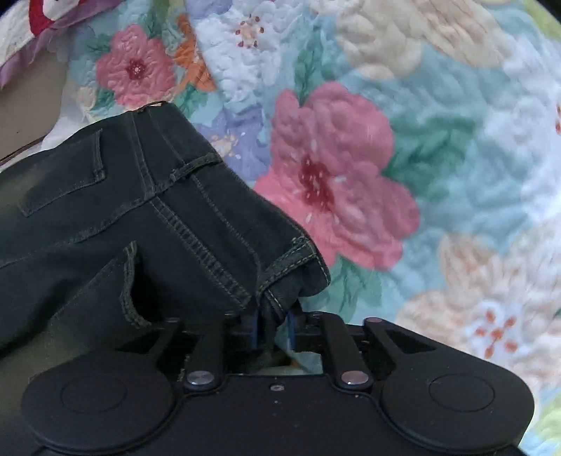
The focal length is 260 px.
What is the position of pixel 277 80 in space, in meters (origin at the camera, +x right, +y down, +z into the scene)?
(-0.006, -0.148, 0.204)

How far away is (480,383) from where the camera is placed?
46 mm

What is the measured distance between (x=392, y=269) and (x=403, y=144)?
0.296 ft

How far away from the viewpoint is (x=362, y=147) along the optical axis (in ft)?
0.511

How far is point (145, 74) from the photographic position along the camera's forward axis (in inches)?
12.11

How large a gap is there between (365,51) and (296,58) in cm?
7.2

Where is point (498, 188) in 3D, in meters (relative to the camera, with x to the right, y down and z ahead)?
(0.136, -0.035, 0.122)

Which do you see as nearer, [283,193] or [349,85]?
[349,85]

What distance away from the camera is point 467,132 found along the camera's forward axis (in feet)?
0.396

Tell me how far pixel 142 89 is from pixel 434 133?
41.5 cm

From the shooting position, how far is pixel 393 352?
6.7 centimetres

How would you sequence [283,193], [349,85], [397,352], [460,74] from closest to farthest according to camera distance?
[397,352]
[460,74]
[349,85]
[283,193]

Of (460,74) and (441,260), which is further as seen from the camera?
(441,260)

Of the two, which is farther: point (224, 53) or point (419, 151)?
point (224, 53)

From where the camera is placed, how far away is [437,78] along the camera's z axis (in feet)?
0.369

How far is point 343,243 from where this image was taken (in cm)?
19.6

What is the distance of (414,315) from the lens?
0.173 m

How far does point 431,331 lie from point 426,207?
91 mm

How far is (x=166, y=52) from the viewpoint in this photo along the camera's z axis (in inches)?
11.27

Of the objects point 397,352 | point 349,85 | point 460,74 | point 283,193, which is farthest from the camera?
point 283,193

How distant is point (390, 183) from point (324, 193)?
0.176 ft

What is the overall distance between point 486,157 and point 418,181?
5.1 centimetres

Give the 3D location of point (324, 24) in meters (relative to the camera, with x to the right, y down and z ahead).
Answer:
(0.028, -0.155, 0.136)
